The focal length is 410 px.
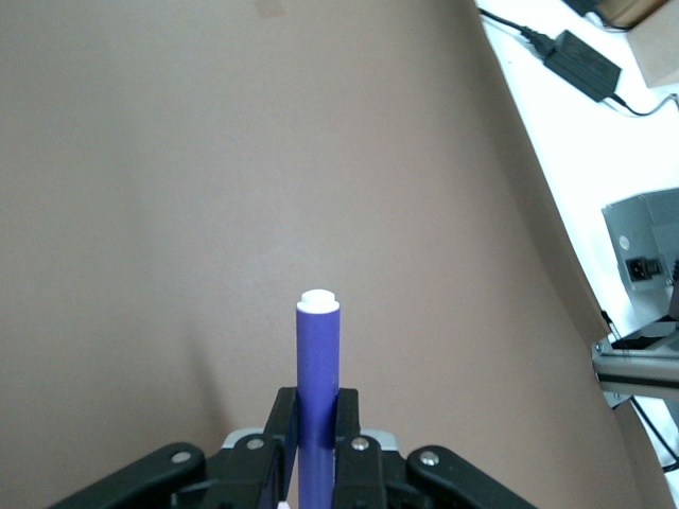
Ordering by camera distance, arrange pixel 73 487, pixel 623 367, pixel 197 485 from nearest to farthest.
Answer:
pixel 197 485 < pixel 73 487 < pixel 623 367

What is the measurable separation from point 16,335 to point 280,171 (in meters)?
0.27

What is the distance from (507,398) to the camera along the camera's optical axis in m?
0.44

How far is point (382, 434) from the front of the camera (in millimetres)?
133

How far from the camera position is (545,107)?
54.9cm

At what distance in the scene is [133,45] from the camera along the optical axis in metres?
0.40

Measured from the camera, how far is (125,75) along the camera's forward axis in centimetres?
39.4

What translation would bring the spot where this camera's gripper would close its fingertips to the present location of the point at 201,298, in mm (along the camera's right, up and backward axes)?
(-120, 26, -212)

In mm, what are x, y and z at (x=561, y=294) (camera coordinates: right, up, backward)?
(262, -42, -488)

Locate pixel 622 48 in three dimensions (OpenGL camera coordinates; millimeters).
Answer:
(421, 318, -614)

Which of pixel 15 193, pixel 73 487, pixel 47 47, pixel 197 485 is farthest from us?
pixel 47 47

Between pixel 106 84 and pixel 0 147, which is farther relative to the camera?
pixel 106 84

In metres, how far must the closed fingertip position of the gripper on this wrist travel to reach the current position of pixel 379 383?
0.26

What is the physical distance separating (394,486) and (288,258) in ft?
1.03

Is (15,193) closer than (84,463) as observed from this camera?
No

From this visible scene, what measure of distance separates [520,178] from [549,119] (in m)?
0.11

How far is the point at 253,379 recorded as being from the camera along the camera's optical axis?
0.38m

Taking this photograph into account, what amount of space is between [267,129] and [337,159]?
79mm

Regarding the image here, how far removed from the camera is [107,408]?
13.40 inches

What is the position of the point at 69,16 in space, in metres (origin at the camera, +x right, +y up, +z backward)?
(-0.261, 0.232, -0.390)

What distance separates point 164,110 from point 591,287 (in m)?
0.52

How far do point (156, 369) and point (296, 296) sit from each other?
13.9 centimetres

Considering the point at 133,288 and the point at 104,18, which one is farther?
the point at 104,18

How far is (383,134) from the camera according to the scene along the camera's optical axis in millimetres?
462

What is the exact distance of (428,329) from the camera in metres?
0.43

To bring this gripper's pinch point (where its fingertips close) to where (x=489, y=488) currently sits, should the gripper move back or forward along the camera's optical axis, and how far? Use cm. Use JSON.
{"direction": "back", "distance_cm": 6.7}

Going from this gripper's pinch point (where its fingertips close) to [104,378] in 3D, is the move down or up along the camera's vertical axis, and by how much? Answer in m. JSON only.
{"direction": "down", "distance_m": 0.038}
